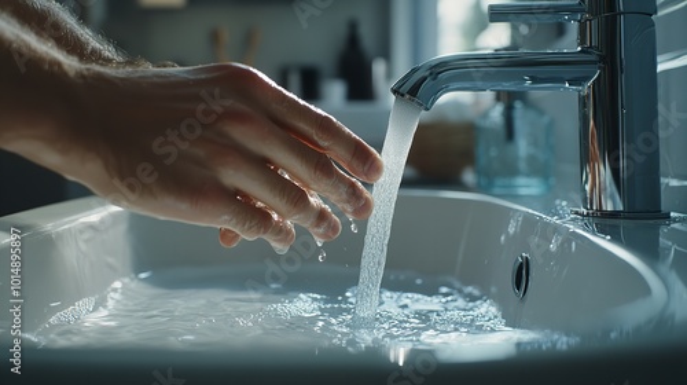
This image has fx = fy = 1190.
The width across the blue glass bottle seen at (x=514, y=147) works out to 8 cm.
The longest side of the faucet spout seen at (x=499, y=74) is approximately 14 cm.
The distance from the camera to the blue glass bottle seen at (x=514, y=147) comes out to 124 cm.
